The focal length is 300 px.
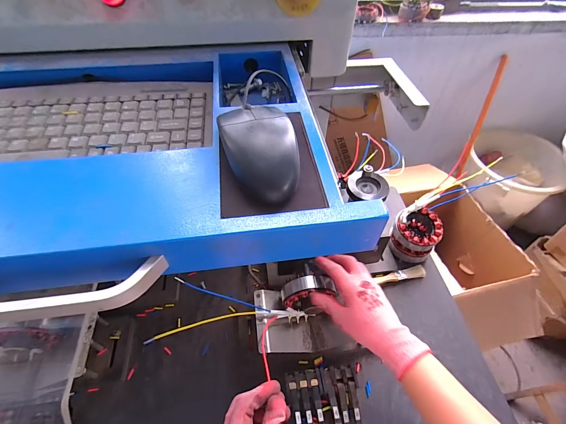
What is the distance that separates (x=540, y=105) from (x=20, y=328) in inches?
73.74

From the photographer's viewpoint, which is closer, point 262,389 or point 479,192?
point 262,389

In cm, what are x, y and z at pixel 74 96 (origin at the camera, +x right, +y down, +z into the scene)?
(-23.8, -13.2, 33.8)

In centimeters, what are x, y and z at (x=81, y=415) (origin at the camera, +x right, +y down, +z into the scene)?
(-30.1, 30.4, 44.3)

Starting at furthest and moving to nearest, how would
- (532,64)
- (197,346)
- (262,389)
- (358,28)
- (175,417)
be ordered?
(532,64)
(358,28)
(197,346)
(175,417)
(262,389)

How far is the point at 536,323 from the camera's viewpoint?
877 millimetres

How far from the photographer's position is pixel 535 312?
87.4 cm

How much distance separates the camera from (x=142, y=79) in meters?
0.363

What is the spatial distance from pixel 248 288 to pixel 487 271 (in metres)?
0.948

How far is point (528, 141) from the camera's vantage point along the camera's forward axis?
131.6cm

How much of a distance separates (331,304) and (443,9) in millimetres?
1159

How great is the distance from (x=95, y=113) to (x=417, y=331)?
1.893ft

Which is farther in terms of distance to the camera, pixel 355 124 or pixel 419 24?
pixel 355 124

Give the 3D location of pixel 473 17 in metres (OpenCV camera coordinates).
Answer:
(0.686, -0.698, 1.063)

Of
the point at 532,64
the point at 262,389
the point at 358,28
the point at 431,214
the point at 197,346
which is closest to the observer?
the point at 262,389

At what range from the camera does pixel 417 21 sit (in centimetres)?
103.6

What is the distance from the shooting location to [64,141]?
296mm

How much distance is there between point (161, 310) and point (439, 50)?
130.2 cm

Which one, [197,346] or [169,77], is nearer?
[169,77]

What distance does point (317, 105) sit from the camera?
541 millimetres

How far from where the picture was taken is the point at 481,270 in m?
1.086

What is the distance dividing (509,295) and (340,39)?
900 millimetres

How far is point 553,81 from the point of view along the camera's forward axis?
123.3 centimetres
